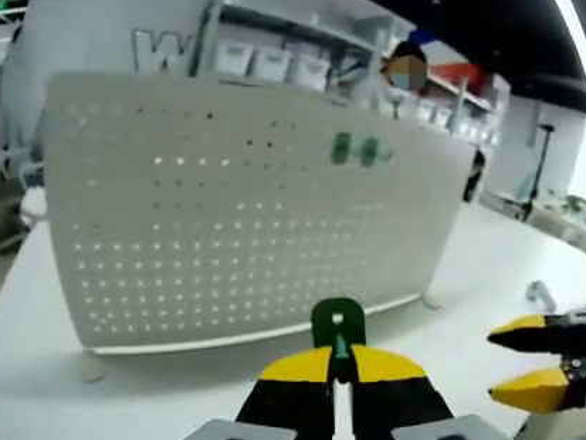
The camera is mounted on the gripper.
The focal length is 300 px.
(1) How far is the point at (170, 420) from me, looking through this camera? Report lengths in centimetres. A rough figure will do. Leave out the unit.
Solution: 29
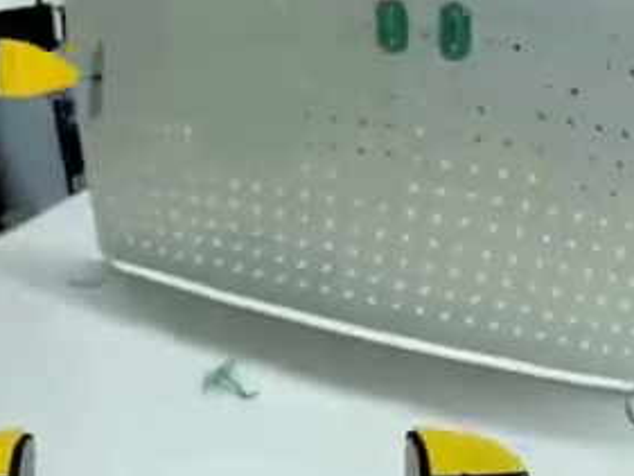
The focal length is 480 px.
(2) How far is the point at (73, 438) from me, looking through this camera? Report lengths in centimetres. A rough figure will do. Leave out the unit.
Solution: 36
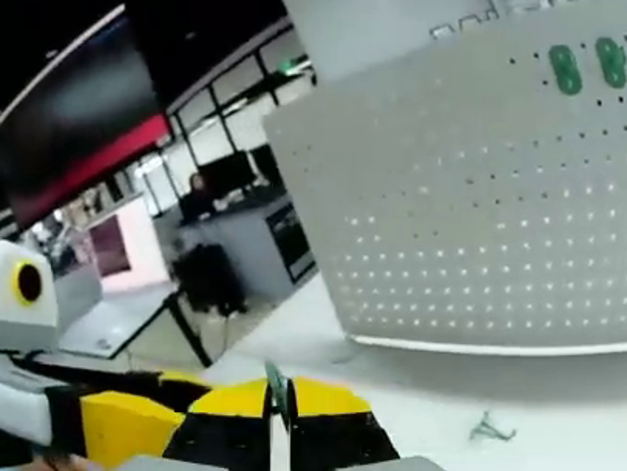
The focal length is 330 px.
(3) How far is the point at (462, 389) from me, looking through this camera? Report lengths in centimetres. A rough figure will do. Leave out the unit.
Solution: 34
